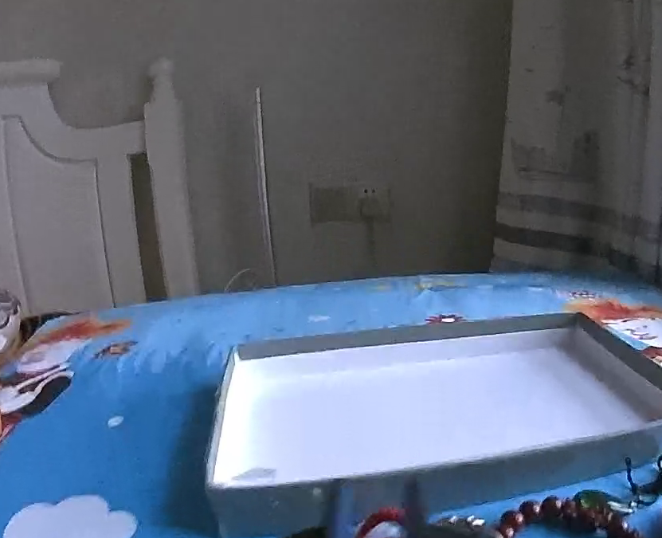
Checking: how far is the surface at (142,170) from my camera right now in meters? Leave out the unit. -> 1.009
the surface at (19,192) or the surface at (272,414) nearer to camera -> surface at (272,414)
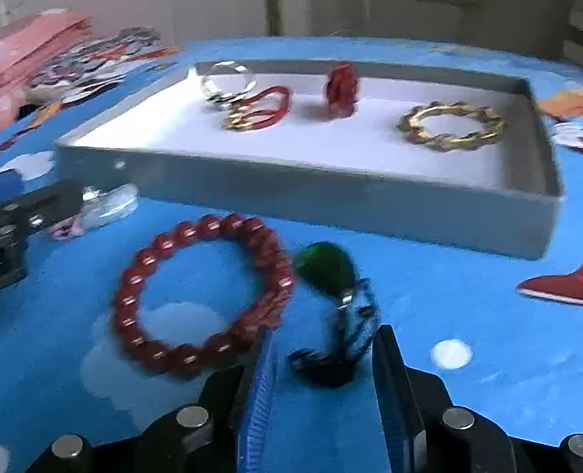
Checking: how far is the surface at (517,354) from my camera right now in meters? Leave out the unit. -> 0.124
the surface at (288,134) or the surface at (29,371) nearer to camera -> surface at (29,371)
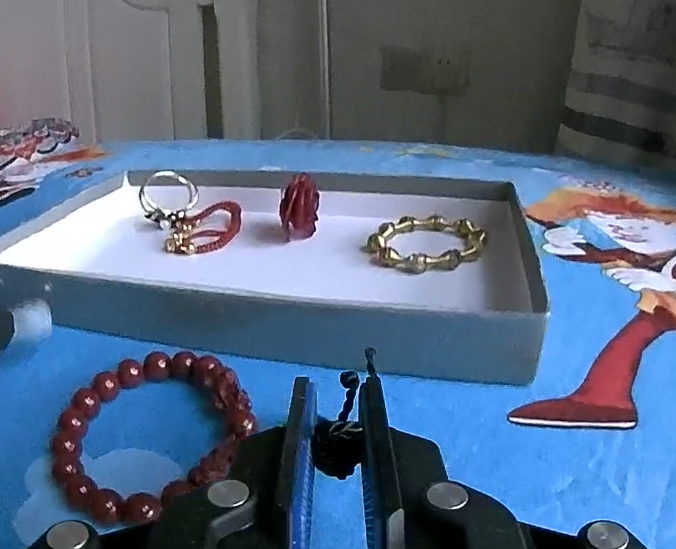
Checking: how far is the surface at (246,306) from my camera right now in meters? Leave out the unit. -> 0.199
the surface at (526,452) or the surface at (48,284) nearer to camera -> surface at (526,452)
